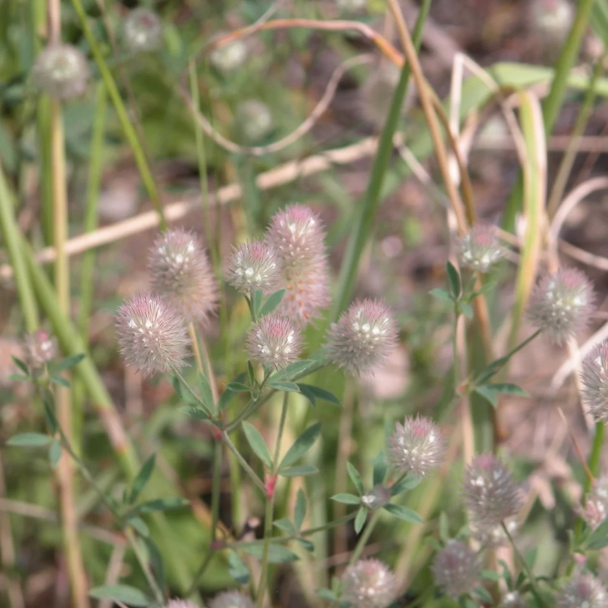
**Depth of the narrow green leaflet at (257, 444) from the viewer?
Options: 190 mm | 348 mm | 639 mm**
190 mm

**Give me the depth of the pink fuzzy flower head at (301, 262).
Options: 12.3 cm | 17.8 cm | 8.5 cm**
17.8 cm

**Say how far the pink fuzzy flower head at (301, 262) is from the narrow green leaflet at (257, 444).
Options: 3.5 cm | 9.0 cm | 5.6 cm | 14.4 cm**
3.5 cm

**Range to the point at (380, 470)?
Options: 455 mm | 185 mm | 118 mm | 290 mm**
185 mm

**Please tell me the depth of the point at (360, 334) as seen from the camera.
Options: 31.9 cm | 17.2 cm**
17.2 cm

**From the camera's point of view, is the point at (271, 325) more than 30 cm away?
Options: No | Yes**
No

